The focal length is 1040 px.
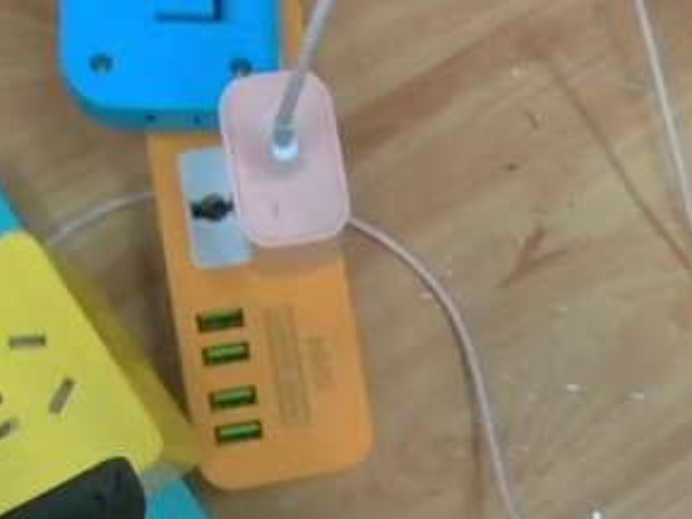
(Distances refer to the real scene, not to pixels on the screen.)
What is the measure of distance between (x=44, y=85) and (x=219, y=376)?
0.383 feet

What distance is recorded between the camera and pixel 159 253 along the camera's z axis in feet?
1.072

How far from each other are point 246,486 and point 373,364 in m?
0.061

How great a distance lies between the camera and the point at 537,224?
33.5 centimetres

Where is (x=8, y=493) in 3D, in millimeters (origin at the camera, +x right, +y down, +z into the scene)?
(-69, 49, 218)

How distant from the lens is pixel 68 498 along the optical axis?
0.427 feet

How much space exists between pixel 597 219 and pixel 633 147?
1.14 inches

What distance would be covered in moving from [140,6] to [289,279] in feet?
0.269

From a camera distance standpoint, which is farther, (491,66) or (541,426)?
(491,66)

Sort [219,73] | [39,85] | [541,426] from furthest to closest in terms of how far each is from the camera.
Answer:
[39,85]
[541,426]
[219,73]

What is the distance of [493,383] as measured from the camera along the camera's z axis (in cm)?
32.0

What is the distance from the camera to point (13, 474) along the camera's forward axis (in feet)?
0.717

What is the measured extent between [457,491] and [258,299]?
85 millimetres

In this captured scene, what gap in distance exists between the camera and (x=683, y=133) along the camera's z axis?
346 millimetres

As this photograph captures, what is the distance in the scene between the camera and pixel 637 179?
34.1 cm

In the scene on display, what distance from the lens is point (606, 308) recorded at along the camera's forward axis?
329mm

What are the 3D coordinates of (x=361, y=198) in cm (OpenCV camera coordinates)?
(0.6, -1.9, 33.5)

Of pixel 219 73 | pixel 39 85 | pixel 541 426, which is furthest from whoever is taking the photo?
pixel 39 85

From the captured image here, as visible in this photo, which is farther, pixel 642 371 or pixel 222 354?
pixel 642 371

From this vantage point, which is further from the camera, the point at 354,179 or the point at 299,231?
the point at 354,179

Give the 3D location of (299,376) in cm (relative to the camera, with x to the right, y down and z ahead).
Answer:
(-1.2, 3.2, 28.7)

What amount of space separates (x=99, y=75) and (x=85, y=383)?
3.71 inches

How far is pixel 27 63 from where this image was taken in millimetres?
341
